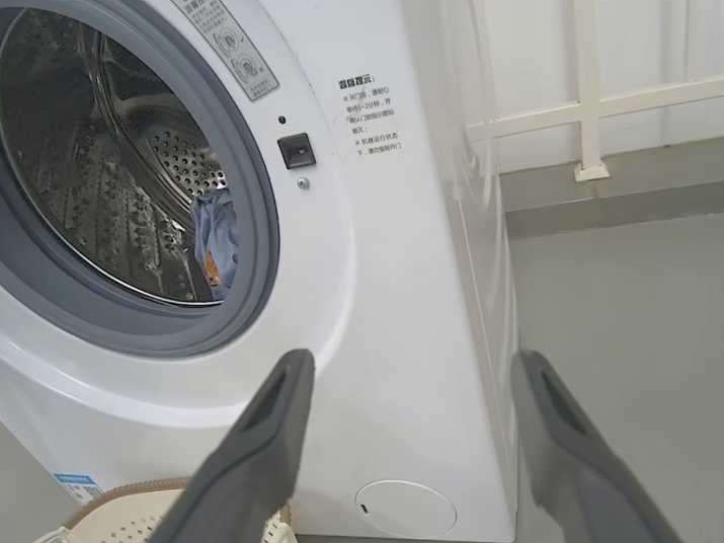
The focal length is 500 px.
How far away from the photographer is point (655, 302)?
77.7 cm

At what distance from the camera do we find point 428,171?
0.297m

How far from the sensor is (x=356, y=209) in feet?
1.058

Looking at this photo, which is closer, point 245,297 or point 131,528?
point 245,297

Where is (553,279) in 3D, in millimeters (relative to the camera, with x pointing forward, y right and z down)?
(916, 360, 15)

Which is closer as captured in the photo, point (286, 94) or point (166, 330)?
point (286, 94)

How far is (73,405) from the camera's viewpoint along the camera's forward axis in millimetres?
522

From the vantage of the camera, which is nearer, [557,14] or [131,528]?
[131,528]

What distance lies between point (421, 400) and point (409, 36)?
26.5 cm

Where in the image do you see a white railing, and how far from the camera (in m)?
[660,92], 0.968 m

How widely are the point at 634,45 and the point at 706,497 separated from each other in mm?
851

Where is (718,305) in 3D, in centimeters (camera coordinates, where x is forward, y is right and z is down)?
(73.0, 55.3, 5.3)

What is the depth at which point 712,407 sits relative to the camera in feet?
1.871

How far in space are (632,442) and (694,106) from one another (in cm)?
82.3

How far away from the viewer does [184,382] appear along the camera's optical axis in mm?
489

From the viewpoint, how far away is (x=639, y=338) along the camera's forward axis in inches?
28.13

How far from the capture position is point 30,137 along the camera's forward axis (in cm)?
54.6

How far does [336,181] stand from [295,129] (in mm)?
42
